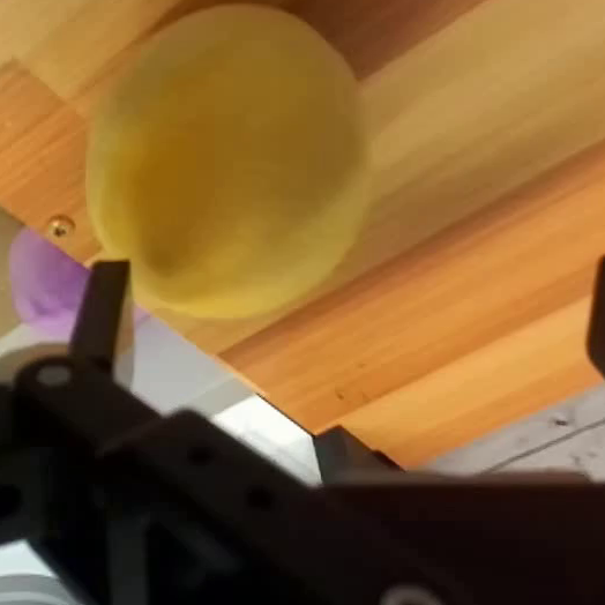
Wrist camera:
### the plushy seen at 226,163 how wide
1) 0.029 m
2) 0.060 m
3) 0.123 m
2

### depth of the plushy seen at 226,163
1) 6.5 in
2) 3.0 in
1

